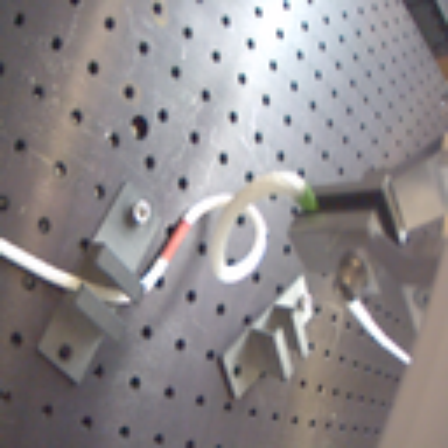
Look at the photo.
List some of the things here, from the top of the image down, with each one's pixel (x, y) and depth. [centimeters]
1. gray metal bracket: [120, 243], 20.4 cm
2. white cable: [12, 253], 16.6 cm
3. gray metal bracket: [78, 327], 19.0 cm
4. gray metal bracket: [267, 344], 25.0 cm

